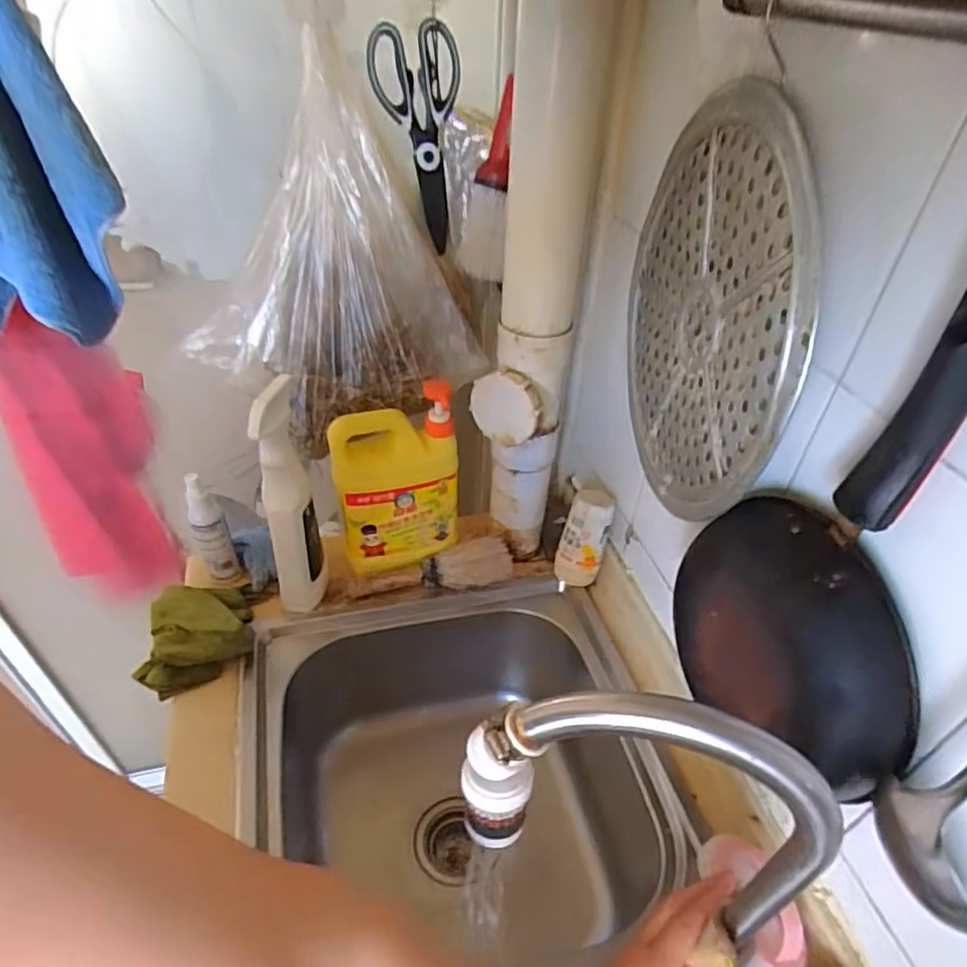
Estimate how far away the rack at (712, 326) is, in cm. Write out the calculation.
Opposite edges: (723, 84), (723, 512)
True size ≈ 36.0 cm
Apparent size = 512 - 84 = 428 px
Focal length ≈ 620 px
Depth = focal length * true size / apparent size = 620 * 36.0 / 428 = 52.1 cm
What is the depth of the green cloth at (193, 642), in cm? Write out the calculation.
Opposite edges: (133, 677), (242, 591)
True size ≈ 16.0 cm
Apparent size = sqrt((242 - 133)^2 + (677 - 591)^2) = 139 px
Depth = focal length * true size / apparent size = 620 * 16.0 / 139 = 71.4 cm
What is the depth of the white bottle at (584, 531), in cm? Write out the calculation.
Opposite edges: (597, 487), (570, 586)
True size ≈ 13.3 cm
Apparent size = sqrt((597 - 570)^2 + (586 - 487)^2) = 103 px
Depth = focal length * true size / apparent size = 620 * 13.3 / 103 = 80.1 cm
